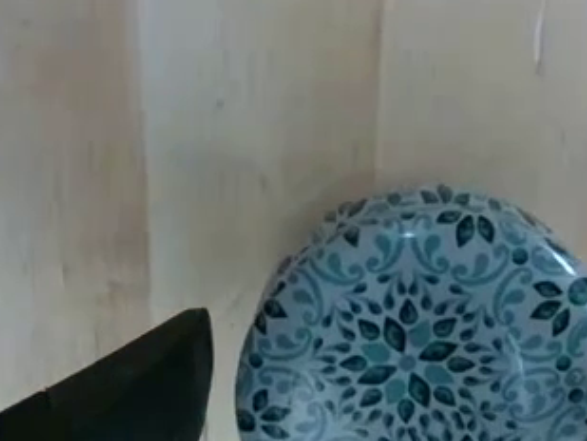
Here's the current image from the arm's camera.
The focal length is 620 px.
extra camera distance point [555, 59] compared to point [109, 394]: 3.5 centimetres
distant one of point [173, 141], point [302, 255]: point [173, 141]
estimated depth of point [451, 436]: 8.6 centimetres
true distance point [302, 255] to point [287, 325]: 1.0 centimetres
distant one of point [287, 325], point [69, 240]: point [69, 240]
